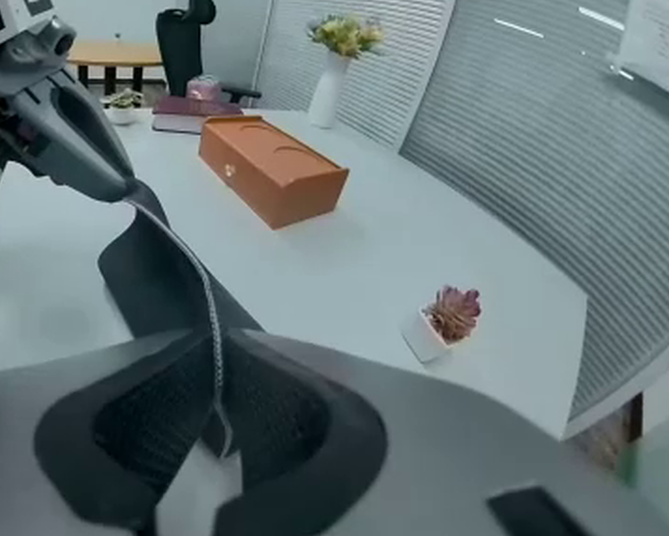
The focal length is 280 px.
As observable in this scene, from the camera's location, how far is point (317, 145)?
708 mm

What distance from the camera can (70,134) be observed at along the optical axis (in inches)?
4.16

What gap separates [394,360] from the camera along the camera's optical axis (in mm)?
325

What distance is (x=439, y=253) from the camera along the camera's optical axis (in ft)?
1.711

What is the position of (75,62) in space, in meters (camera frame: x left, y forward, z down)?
(1.180, 0.713, -0.951)

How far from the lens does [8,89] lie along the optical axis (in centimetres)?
5.9

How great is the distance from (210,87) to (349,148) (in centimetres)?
89.0

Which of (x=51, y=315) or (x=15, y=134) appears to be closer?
(x=15, y=134)

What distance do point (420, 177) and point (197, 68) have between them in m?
1.231

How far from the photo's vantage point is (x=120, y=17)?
164.0 centimetres

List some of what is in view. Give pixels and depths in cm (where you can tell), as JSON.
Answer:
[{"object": "mat", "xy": [147, 270]}, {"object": "plant", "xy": [450, 319], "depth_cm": 30.9}]

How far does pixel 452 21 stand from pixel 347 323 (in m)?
1.016

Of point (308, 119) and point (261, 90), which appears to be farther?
point (261, 90)

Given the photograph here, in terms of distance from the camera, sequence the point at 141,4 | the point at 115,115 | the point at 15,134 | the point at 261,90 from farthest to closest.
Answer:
the point at 141,4 > the point at 261,90 > the point at 115,115 > the point at 15,134

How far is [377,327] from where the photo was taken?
1.145 feet

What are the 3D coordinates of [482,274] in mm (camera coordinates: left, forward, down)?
(-261, 524, 20)

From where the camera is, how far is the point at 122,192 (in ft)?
0.492

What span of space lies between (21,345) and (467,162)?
112.7 cm
